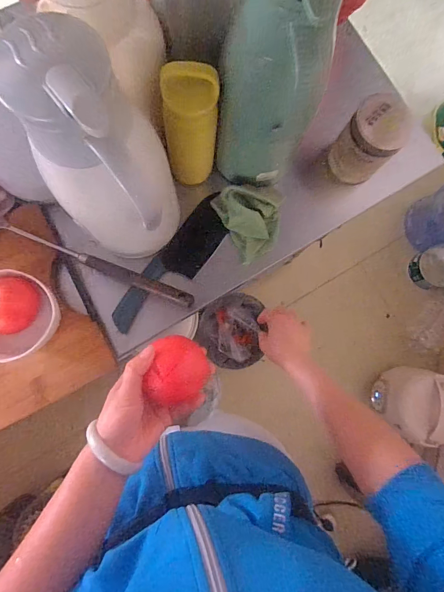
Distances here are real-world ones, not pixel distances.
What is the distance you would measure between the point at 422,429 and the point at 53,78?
4.308 feet

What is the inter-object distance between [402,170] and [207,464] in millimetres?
1614

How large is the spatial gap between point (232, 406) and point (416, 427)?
0.623m

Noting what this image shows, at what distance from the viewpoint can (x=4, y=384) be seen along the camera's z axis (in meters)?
0.451

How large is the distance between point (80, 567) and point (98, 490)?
0.055 metres

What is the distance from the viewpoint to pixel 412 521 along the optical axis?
30.1 centimetres

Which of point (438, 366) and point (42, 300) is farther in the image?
point (438, 366)

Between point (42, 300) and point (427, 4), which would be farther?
point (427, 4)

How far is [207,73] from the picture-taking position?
14.04 inches

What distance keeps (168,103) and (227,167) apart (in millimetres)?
138

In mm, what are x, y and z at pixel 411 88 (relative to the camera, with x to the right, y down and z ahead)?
(787, -864, 1379)

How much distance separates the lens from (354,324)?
4.277 ft

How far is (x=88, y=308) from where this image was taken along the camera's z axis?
19.15 inches

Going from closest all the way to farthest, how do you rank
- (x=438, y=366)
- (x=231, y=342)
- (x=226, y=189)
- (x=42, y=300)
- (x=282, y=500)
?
(x=282, y=500)
(x=42, y=300)
(x=226, y=189)
(x=231, y=342)
(x=438, y=366)

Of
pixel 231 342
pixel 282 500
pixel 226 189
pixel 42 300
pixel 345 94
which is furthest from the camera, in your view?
pixel 231 342

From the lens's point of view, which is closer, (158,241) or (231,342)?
(158,241)

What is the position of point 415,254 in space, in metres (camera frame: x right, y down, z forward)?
(0.719, -0.153, 1.234)

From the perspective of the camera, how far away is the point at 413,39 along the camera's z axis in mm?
1287

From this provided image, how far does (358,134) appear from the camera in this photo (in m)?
0.447

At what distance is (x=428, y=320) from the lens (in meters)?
1.236

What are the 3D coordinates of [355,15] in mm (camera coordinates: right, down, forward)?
(542, -1142, 1349)

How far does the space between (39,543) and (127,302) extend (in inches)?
11.48

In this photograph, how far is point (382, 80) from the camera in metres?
0.569
